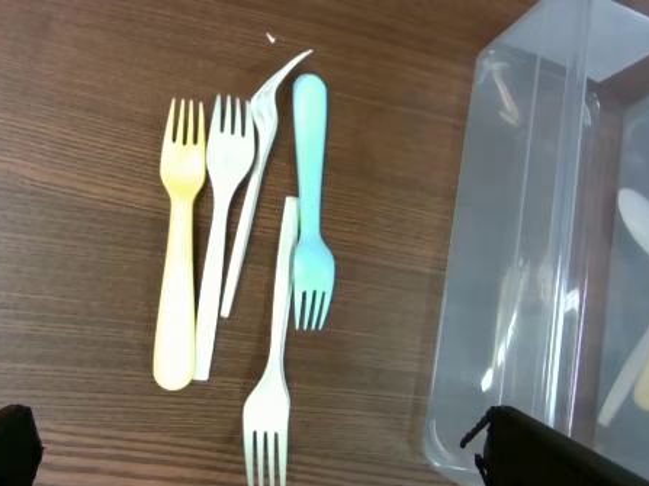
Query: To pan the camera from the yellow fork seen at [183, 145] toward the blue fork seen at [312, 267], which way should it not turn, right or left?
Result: left
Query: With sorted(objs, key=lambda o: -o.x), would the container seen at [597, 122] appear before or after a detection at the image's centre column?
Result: before
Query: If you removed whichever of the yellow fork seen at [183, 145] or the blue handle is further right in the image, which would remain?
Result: the yellow fork
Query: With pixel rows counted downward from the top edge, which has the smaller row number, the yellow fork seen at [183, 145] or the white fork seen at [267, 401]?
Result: the yellow fork
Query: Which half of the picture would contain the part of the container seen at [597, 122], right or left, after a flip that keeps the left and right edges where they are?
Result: right
